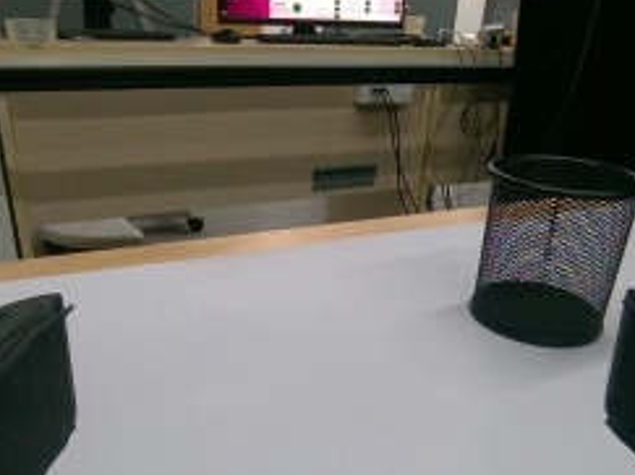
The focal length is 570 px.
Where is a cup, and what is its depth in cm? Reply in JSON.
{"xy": [563, 207], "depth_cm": 30.8}
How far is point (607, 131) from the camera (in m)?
1.491
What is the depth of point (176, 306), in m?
0.379
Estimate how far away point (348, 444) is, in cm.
25.8
